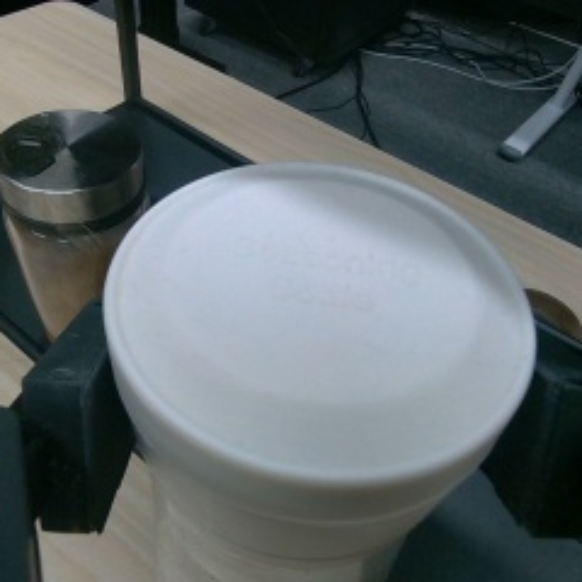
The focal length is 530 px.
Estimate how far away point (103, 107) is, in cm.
49.4
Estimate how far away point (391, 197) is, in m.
0.09
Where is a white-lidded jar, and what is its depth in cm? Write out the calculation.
Location: (321, 321)
Edge pixels: (115, 372), (529, 372)
Span in pixels = 529 − 115 = 414 px
Real span ≈ 5.2 cm
Distance from the camera = focal length × real span ÷ span in pixels = 530 × 5.2 ÷ 414 = 6.7 cm
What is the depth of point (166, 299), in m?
0.07
